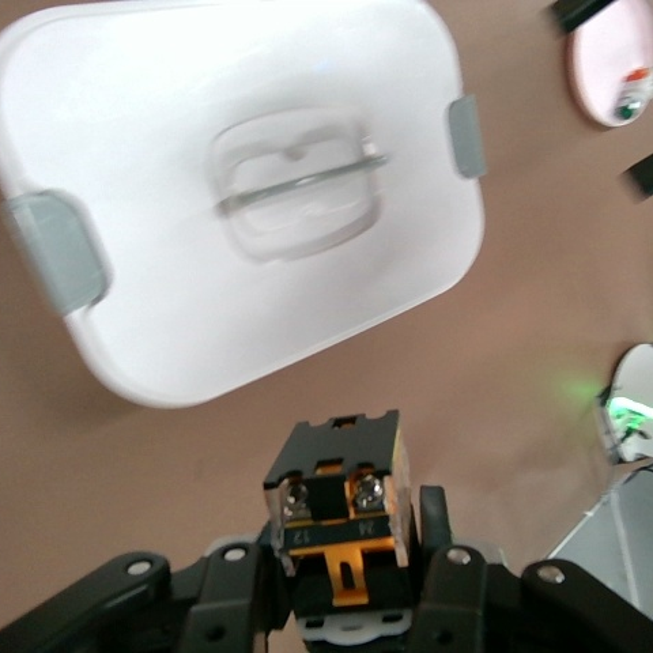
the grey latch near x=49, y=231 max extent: 0.063 m
